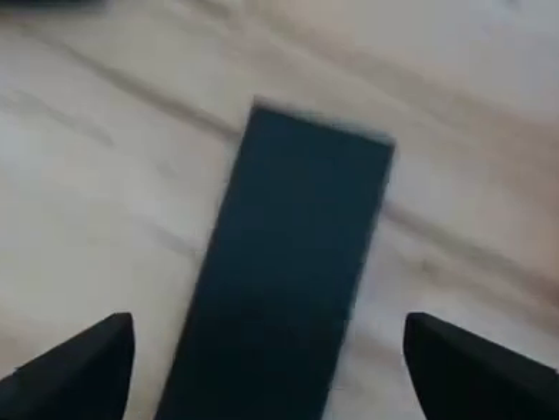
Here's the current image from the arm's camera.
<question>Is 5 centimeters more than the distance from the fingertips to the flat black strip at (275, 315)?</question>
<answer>yep</answer>
